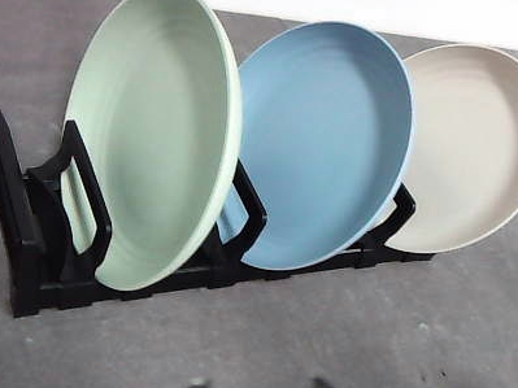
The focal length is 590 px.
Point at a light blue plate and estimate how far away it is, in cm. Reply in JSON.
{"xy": [322, 143], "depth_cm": 47.1}
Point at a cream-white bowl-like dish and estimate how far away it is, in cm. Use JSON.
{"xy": [474, 126], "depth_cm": 54.6}
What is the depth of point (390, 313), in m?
0.533
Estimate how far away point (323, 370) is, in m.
0.467
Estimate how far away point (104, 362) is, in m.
0.405
